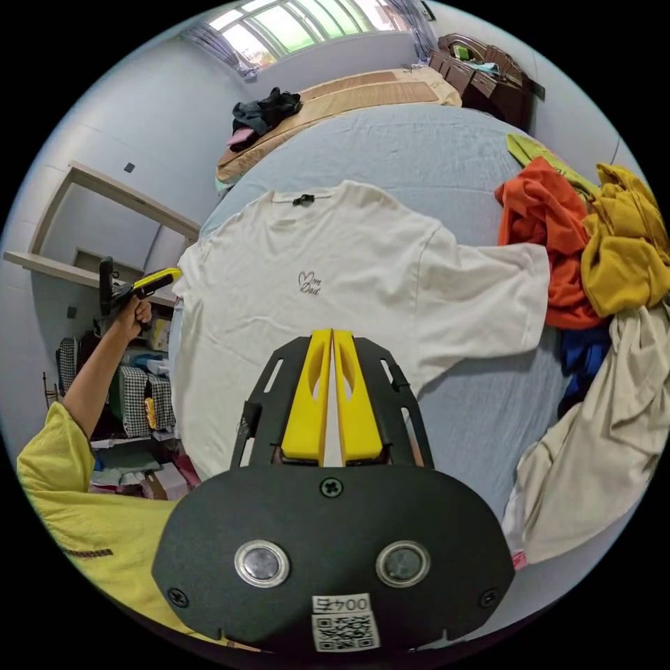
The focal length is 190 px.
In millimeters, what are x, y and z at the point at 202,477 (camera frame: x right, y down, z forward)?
(-390, 397, 399)

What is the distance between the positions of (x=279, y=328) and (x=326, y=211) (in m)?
0.252

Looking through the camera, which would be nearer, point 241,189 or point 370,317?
point 370,317

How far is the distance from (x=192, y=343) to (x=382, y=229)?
0.543m

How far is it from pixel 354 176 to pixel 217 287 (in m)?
0.426

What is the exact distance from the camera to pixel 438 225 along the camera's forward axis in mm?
254

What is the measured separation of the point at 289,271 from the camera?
35.6 cm

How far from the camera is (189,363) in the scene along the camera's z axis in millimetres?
457

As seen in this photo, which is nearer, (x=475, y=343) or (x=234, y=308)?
(x=475, y=343)

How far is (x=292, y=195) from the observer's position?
15.27 inches

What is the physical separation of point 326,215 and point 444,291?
0.268m

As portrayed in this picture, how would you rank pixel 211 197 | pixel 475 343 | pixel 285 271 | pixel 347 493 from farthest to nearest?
pixel 211 197 > pixel 285 271 > pixel 475 343 > pixel 347 493

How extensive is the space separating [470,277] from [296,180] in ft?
1.520

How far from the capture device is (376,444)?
0.201ft

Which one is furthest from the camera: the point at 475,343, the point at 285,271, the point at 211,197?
the point at 211,197

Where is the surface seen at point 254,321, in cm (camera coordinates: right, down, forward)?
(-16.8, -3.9, 37.3)

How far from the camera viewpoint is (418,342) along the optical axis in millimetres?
253

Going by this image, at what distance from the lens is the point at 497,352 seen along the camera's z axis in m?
0.203

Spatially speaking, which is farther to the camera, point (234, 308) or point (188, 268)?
point (188, 268)

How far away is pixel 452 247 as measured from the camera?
0.241 metres

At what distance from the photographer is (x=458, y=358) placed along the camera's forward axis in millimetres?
226

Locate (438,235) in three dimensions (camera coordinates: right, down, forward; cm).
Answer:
(15.4, -15.9, 24.6)

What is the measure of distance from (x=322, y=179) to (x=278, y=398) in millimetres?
491
